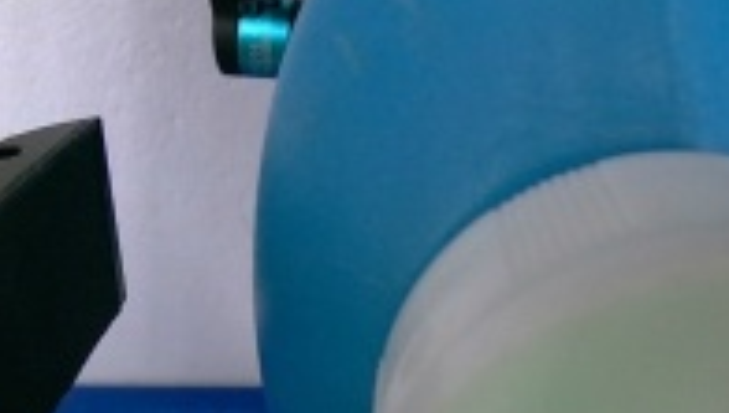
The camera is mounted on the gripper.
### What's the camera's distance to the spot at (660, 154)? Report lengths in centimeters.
6.5 cm

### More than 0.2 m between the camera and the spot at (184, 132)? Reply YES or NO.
YES

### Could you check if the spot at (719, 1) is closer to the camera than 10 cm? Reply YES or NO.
YES

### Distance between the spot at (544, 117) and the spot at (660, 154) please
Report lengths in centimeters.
1.0 cm

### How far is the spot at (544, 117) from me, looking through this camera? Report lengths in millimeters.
67 mm

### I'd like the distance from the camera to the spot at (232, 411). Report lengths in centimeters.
28.7 cm

